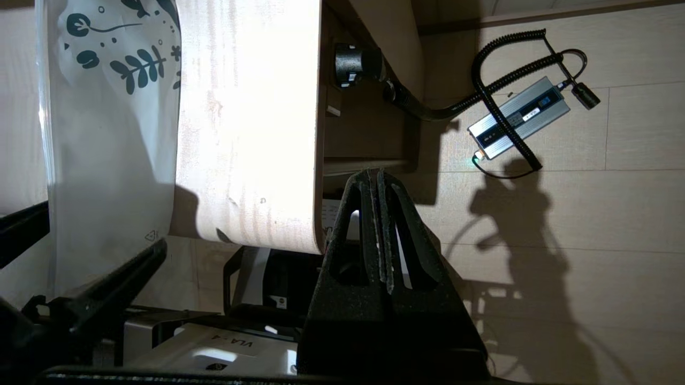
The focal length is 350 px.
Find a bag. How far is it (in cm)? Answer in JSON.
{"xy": [107, 133], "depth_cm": 23.3}
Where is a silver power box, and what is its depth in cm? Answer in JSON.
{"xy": [519, 117], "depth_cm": 85.1}
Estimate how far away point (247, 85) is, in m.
0.27
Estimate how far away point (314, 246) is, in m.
0.27
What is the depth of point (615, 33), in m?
0.80
